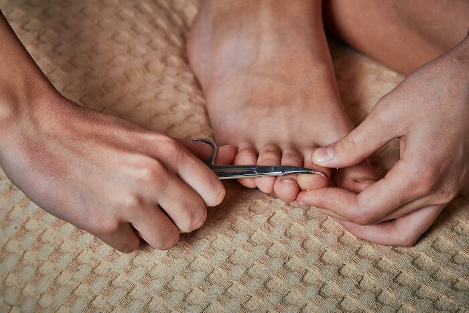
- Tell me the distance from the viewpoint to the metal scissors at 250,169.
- 42.8cm
